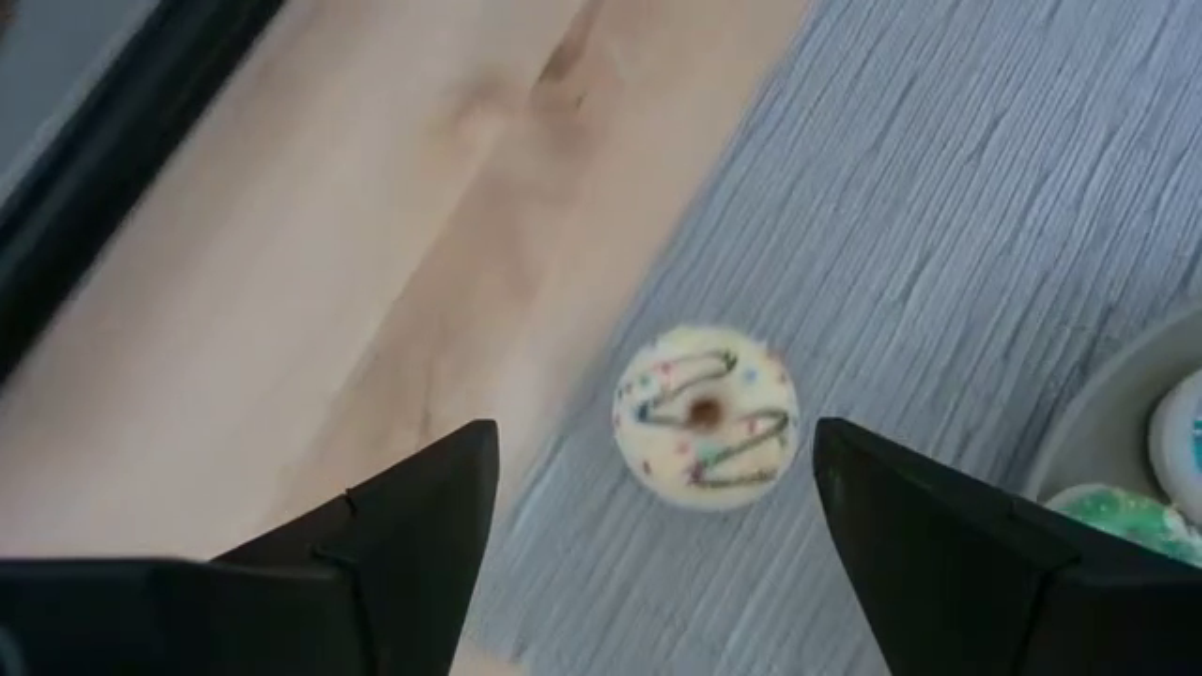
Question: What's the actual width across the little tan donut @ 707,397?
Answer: That'd be about 4.8 centimeters.

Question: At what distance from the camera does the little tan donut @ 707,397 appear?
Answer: I'd say 15.9 centimeters.

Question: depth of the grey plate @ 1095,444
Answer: I'd estimate 15.9 centimeters.

